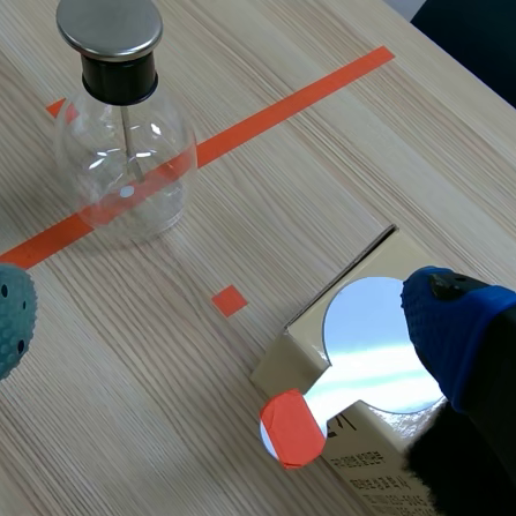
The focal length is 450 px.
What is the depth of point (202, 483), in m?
0.275
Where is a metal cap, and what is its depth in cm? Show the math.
Pixel: (106, 29)
Endpoints: (59, 31), (162, 31)
Span in the image = 162 - 59 = 103 px
True span ≈ 4.7 cm
Depth = focal length × true span / span in the image = 450 × 4.7 / 103 = 20.5 cm
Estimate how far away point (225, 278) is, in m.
0.337
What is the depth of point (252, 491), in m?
0.277
